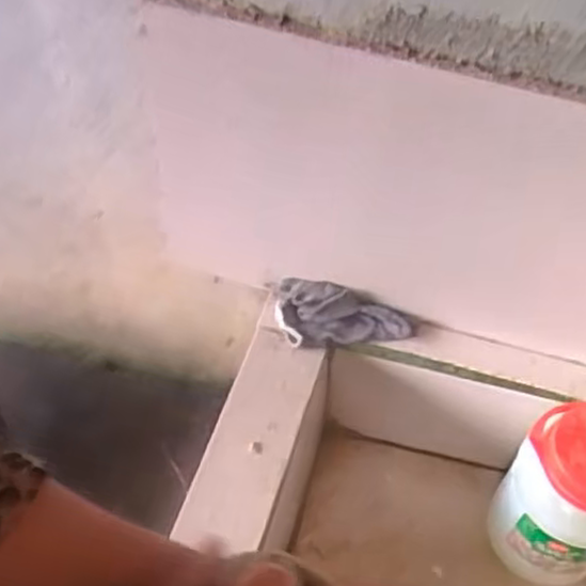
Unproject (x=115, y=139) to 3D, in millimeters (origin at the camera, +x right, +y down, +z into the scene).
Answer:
(-221, -188, 1030)

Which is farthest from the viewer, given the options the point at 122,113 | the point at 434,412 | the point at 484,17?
the point at 434,412

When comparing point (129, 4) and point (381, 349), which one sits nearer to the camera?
point (129, 4)

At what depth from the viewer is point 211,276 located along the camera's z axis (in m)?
1.167

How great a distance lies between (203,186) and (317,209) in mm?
150

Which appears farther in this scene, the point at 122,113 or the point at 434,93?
the point at 122,113

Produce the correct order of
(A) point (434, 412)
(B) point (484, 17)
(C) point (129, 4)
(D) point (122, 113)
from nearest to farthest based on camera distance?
(B) point (484, 17) → (C) point (129, 4) → (D) point (122, 113) → (A) point (434, 412)

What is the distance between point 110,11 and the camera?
89.3cm

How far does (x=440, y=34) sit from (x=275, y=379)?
451mm

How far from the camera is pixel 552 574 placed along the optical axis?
101.2cm

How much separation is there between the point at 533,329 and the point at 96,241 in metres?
0.642

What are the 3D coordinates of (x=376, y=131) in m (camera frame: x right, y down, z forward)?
(0.095, -0.178, 0.914)

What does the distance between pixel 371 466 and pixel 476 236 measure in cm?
40.0

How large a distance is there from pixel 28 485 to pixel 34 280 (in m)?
1.000

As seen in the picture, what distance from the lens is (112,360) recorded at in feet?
4.587

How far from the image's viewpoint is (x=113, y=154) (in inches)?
41.32

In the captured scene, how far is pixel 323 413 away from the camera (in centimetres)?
117.8

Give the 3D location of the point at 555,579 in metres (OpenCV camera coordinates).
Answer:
(0.363, 0.394, 1.022)

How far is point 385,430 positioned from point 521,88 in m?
0.570

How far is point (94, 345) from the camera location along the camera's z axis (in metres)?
1.376

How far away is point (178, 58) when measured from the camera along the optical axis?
905 millimetres

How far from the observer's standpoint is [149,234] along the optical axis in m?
1.142
